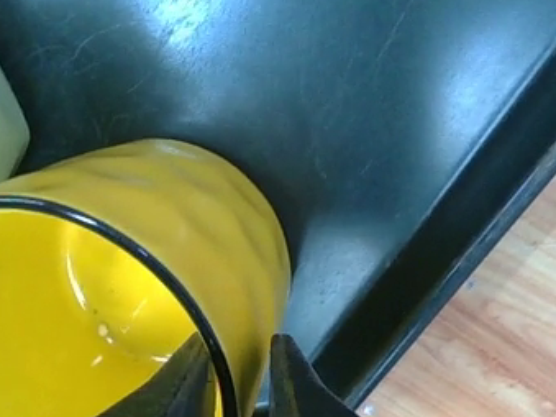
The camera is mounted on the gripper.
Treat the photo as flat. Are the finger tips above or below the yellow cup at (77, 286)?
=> below
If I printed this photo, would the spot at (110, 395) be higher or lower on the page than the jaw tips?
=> lower
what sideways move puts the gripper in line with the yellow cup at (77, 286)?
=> 5.5 cm to the left
